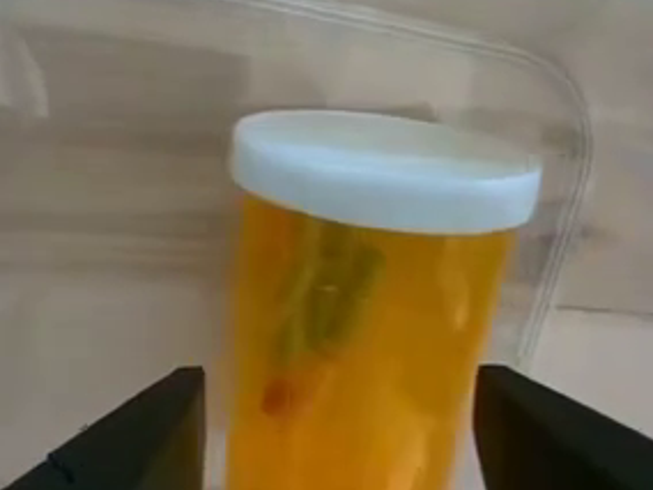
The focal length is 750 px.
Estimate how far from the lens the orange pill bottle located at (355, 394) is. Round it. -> 0.10 meters
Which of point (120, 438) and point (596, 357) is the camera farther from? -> point (596, 357)
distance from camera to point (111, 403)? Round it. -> 0.15 meters
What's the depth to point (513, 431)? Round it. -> 0.09 meters
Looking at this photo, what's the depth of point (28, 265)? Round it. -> 0.13 meters
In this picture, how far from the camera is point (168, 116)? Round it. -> 0.13 meters
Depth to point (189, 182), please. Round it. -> 0.14 meters
